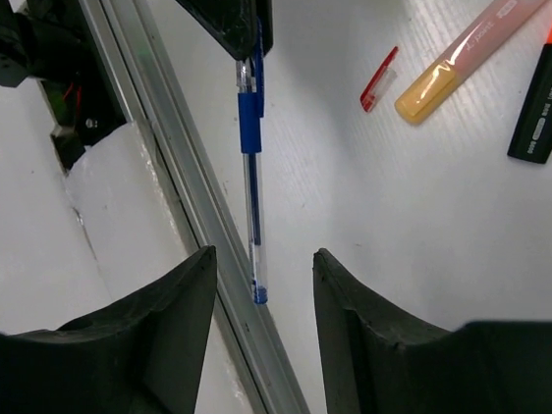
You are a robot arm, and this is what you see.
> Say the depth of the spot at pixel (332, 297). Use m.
0.097 m
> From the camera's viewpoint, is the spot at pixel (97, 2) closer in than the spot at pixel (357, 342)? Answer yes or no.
No
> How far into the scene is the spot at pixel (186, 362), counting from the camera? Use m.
0.105 m
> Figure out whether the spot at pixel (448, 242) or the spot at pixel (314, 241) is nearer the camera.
The spot at pixel (448, 242)
